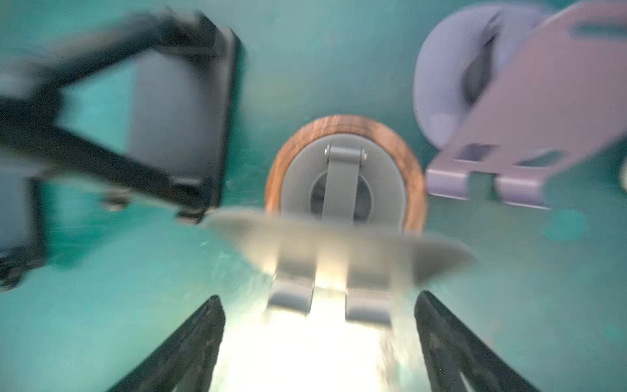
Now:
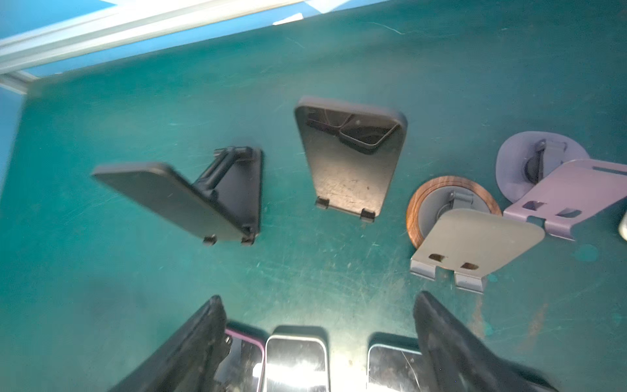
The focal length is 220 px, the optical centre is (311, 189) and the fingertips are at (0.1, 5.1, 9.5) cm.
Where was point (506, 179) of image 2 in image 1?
[431, 106]
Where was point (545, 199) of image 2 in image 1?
[496, 135]
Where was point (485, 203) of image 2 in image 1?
[392, 159]
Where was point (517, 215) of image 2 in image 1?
[449, 174]
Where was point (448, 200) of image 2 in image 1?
[324, 163]
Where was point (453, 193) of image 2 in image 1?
[327, 150]
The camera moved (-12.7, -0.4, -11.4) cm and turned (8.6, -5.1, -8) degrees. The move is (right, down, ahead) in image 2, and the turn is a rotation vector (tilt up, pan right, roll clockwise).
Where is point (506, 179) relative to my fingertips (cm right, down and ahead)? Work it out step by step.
Same point in image 1: (431, 106)
Lens distortion: small
With the camera's turn undone = (431, 106) rotated by (-8.6, 5.1, 8) degrees = (461, 157)
Parallax in x = 461 - 506 = -45 px
Pixels from centre = 461 - 311 = 150 px
Depth = (focal length * move right - pixels from centre * move ahead) / parallax = (220 * (-12.7) - 150 * (-11.4)) / (-45) = (-2794 - (-1710)) / (-45) = -1084 / (-45) = 24.1 cm
Right of the camera = (x - centre x) * depth / focal length = (506 - 311) * 24.1 / 220 = 21.4 cm
Down from the camera = (y - centre y) * depth / focal length = (179 - 189) * 24.1 / 220 = -1.1 cm
From the fingertips = (right, down, depth) - fingertips = (21.4, -1.1, 24.1) - (0.1, 5.1, 9.5) = (21.3, -6.2, 14.6) cm
Between the fingers? no
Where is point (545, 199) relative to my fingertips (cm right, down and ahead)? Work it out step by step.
Same point in image 1: (496, 135)
Lens distortion: small, but non-square pixels can throw off triangulation
Estimated depth ≈ 20.1 cm
Right of the camera ≈ 21.5 cm
Down from the camera ≈ 0.8 cm
From the fingertips = (right, down, depth) - fingertips = (21.5, 0.8, 20.1) - (0.1, 5.1, 9.5) = (21.4, -4.3, 10.6) cm
Between the fingers? no
